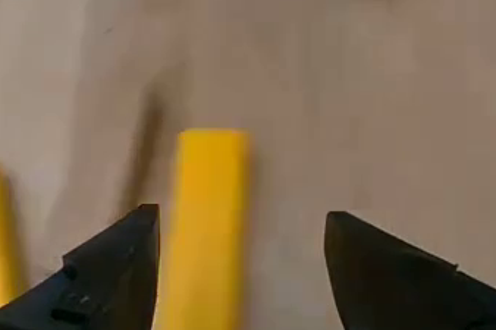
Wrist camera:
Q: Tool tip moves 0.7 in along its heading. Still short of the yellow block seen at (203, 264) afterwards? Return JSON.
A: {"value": true}
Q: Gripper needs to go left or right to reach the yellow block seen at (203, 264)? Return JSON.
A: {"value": "left"}
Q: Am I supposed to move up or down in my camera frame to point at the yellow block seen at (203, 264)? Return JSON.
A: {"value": "down"}
